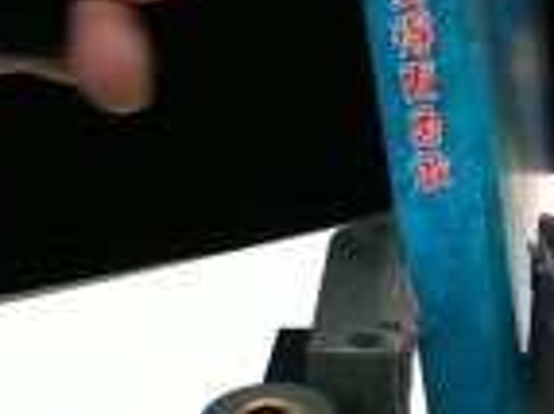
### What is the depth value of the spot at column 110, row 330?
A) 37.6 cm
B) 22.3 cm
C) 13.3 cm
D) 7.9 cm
A

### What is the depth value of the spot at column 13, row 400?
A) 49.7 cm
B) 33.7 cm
B

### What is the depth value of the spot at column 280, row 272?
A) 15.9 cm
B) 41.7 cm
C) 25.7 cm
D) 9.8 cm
B

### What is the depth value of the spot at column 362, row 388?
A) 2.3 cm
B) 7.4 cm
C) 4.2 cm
B

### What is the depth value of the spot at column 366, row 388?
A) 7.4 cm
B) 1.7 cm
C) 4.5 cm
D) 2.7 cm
A

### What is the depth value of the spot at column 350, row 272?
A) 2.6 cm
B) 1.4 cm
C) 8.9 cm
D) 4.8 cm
C

